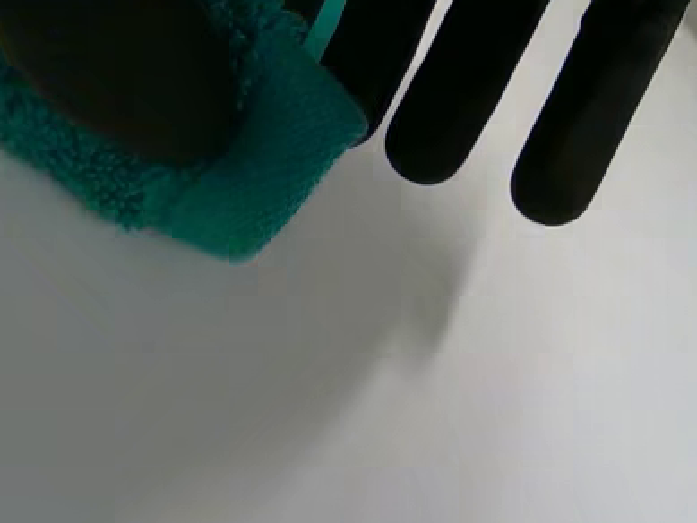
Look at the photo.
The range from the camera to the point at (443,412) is 16 cm.
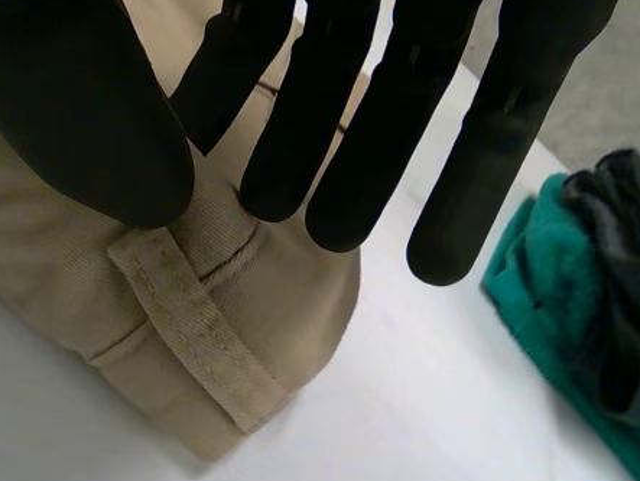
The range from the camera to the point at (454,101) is 54 cm.
